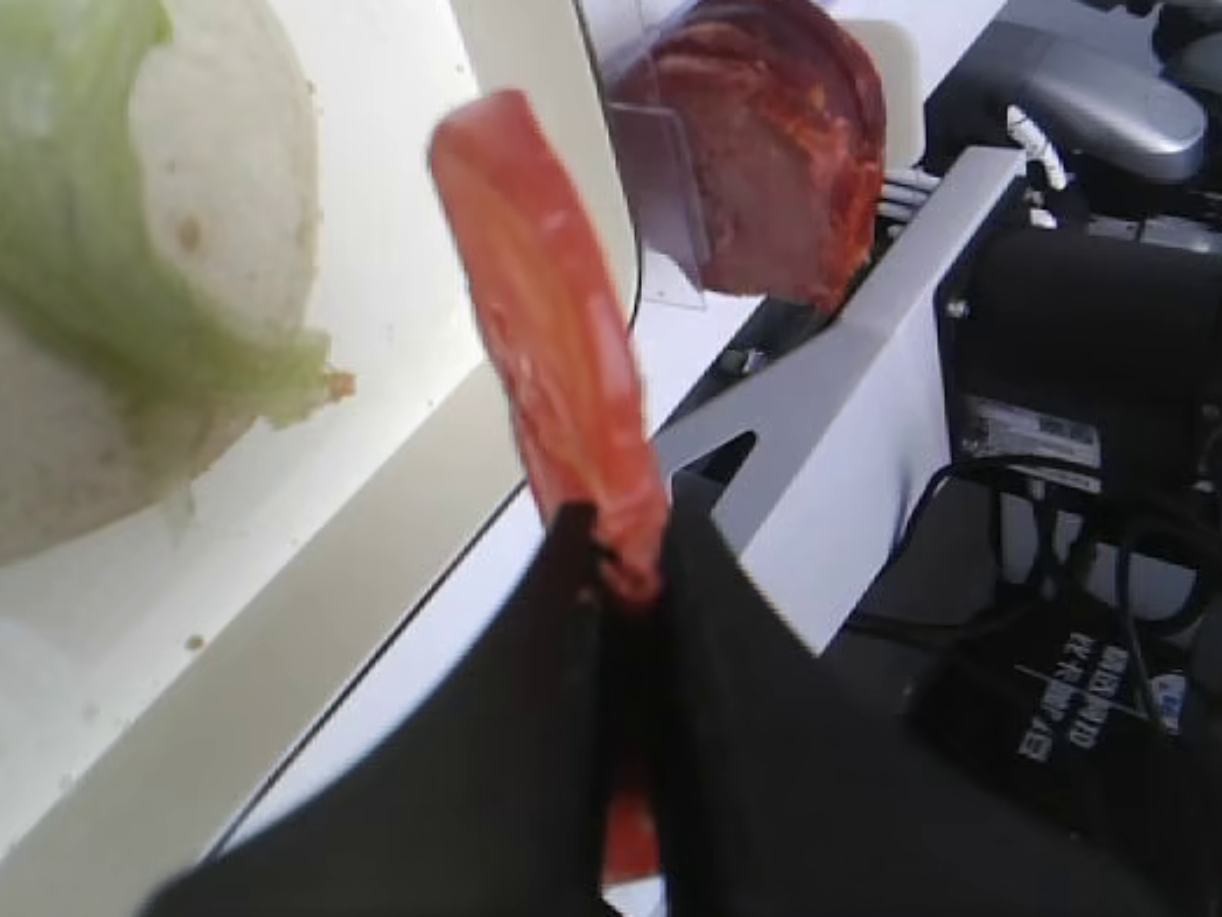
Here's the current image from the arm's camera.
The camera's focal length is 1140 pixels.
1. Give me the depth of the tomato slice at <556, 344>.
Roughly 10.7 cm.
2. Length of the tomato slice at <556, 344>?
It measures roughly 5.1 cm.
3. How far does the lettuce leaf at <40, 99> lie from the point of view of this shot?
Estimated at 13.5 cm.
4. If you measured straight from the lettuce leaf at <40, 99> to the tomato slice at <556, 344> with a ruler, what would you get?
approx 7.4 cm
